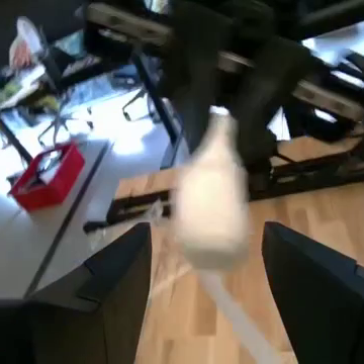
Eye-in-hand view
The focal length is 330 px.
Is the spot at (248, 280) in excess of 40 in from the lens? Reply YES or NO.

NO.

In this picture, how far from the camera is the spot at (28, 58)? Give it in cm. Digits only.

311.0

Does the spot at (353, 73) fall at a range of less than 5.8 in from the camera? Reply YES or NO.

NO.

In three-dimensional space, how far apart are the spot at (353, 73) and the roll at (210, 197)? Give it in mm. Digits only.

125

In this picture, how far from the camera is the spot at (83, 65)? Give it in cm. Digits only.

198.2

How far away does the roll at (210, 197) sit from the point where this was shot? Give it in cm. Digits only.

12.9

